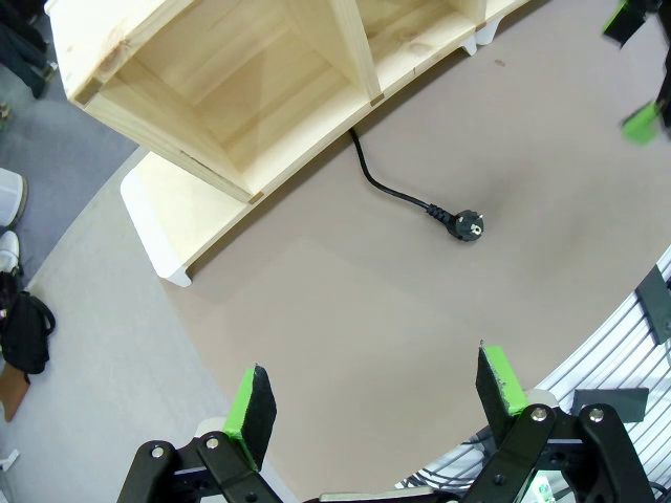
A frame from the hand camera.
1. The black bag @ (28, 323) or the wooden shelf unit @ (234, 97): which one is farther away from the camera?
the black bag
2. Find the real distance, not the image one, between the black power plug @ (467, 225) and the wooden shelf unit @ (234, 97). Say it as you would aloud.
fourteen inches
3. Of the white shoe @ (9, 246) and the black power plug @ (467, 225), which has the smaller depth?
the black power plug
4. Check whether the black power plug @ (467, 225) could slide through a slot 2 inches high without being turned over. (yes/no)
yes
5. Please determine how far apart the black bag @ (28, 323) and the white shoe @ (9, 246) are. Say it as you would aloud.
twenty-five inches
